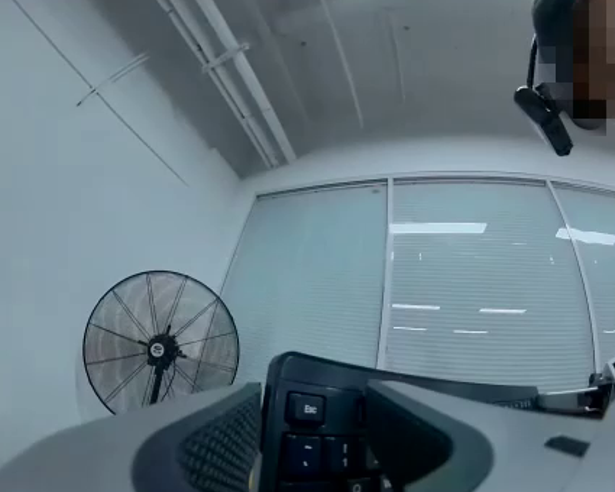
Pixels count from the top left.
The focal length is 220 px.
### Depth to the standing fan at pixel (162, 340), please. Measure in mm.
Around 799 mm.

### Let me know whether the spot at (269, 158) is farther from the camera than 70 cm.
Yes.

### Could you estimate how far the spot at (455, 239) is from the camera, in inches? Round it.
Around 35 in.

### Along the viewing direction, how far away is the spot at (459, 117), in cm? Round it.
Around 124 cm.

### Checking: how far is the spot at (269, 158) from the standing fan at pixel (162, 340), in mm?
Around 1385 mm.

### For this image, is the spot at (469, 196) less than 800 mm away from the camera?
No.

